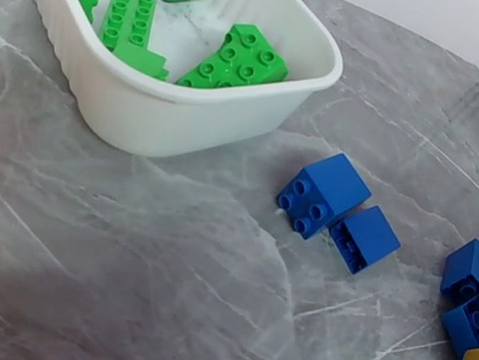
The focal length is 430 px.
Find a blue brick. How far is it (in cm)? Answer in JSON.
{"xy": [326, 190], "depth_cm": 22.7}
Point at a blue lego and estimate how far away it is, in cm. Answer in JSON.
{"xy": [366, 239], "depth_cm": 24.5}
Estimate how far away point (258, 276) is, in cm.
22.0
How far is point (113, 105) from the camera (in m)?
0.184
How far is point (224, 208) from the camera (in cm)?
23.2
